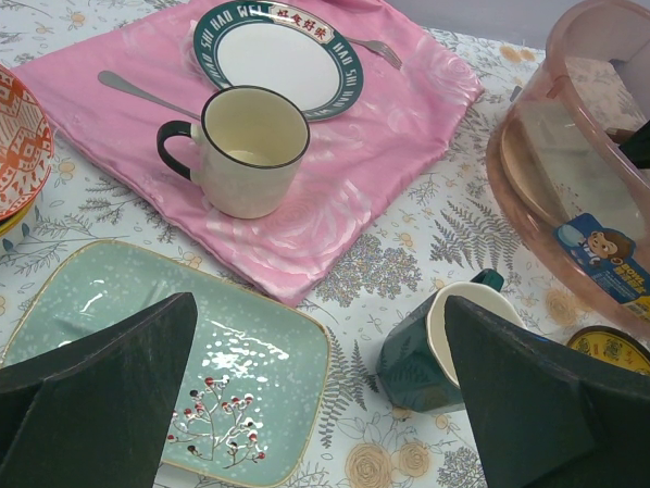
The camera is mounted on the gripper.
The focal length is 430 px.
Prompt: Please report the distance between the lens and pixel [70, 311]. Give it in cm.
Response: roughly 31.0 cm

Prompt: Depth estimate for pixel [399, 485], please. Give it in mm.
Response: roughly 331 mm

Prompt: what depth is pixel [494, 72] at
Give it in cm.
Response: roughly 66.4 cm

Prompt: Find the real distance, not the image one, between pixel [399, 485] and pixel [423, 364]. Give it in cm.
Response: roughly 12.2 cm

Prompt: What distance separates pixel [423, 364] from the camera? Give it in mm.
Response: roughly 280 mm

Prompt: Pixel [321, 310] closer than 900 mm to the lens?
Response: yes

